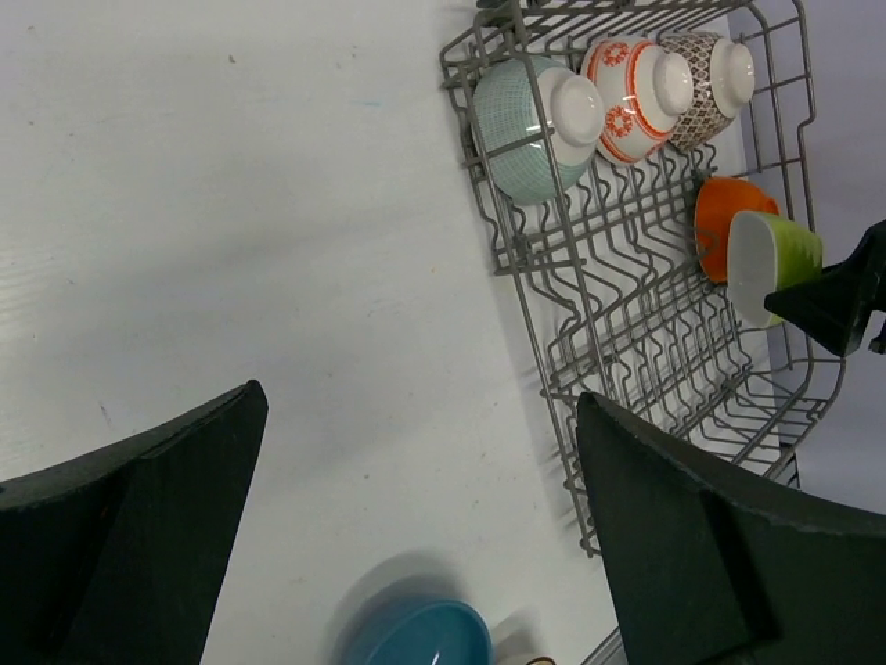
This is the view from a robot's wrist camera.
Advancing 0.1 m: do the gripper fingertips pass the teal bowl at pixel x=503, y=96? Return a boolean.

False

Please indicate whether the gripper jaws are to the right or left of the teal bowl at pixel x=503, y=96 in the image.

Left

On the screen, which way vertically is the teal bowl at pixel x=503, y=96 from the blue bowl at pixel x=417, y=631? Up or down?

Up

